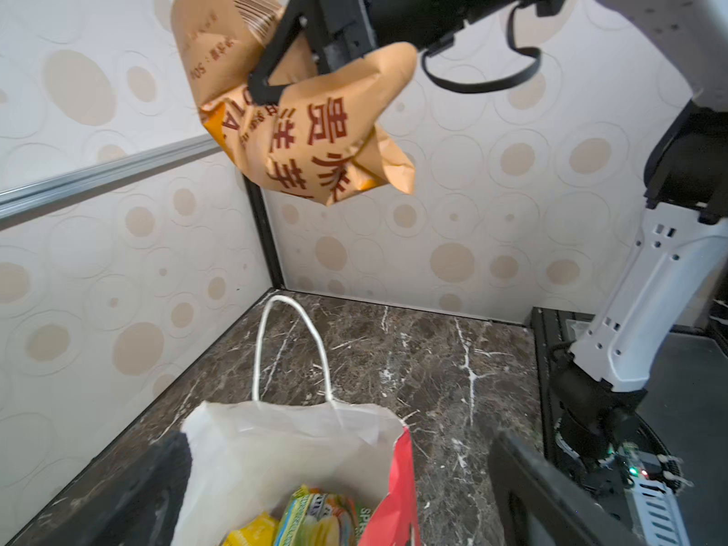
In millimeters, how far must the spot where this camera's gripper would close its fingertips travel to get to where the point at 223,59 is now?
243

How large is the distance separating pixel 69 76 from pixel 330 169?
1.886 ft

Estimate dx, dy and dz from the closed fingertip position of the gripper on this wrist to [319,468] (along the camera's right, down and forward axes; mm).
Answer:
(-45, 162, 258)

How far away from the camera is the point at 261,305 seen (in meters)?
0.870

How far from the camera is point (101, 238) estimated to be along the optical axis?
0.531 m

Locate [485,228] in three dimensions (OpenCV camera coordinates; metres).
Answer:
(0.264, -0.091, 0.700)

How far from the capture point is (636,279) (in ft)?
1.140

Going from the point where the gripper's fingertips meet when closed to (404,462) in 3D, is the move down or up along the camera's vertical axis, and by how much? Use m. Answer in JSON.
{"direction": "down", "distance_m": 0.087}

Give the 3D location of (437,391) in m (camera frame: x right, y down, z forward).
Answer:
(0.132, 0.204, 0.575)

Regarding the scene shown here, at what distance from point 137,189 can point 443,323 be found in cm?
71.0

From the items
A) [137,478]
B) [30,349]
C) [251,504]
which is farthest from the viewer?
[30,349]

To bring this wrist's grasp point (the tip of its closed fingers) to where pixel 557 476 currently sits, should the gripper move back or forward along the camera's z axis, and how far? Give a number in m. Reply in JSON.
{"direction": "back", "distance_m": 0.017}

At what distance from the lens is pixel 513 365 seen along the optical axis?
2.004 feet

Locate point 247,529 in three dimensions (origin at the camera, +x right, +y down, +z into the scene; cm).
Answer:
(-12.7, 26.0, 32.0)

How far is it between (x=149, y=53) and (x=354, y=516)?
2.664 ft

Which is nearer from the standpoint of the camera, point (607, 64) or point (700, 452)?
point (700, 452)

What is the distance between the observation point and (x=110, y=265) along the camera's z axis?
21.65 inches

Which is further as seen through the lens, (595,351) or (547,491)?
(595,351)

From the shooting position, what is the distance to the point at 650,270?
337 millimetres

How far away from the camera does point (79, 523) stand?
0.185 feet

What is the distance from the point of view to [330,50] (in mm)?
179

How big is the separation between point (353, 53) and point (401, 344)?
581 mm

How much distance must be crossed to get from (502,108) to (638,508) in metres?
0.592

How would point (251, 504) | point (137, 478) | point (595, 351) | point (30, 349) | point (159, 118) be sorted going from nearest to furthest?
point (137, 478)
point (251, 504)
point (595, 351)
point (30, 349)
point (159, 118)

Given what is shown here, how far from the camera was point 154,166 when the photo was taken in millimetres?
578

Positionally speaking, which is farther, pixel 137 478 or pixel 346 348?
pixel 346 348

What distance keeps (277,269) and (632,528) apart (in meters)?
0.894
